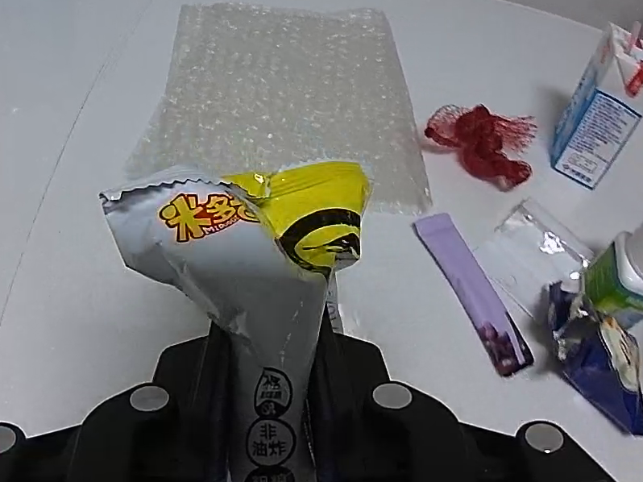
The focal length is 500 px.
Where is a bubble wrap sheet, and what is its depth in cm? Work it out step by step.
Pixel: (280, 95)
Edges: (166, 84), (413, 115)
Size in the image = √((413 - 166)² + (115 - 84)²) = 249 px
Real size ≈ 17.9 cm
Depth = focal length · real size / size in the image = 500 · 17.9 / 249 = 35.9 cm
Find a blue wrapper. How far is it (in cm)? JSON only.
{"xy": [603, 361], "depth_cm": 18.8}
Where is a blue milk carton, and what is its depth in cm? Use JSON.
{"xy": [599, 111], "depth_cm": 28.1}
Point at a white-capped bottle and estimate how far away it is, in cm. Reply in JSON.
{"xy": [635, 272], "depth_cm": 20.9}
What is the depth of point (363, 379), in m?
0.083
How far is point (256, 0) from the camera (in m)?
0.434
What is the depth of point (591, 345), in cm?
19.0
